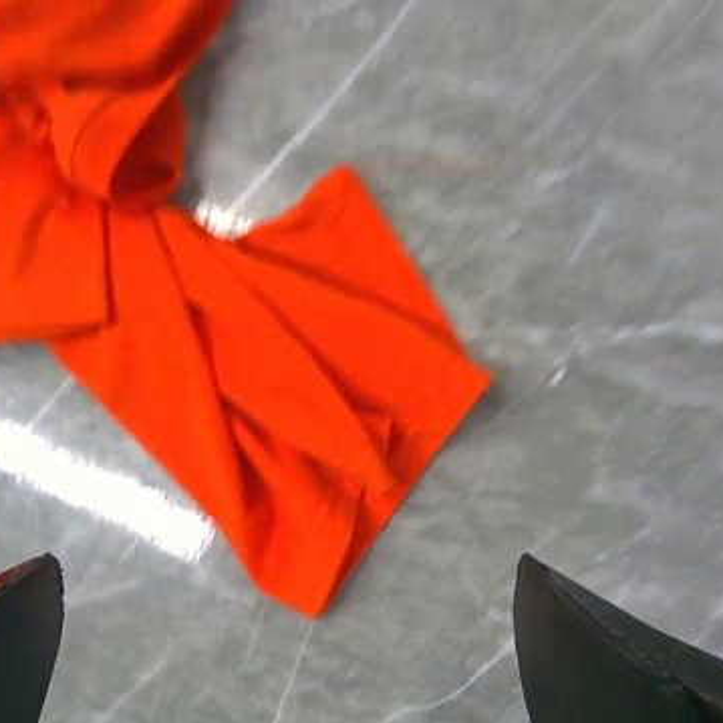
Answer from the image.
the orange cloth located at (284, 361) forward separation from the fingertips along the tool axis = 16.9 centimetres
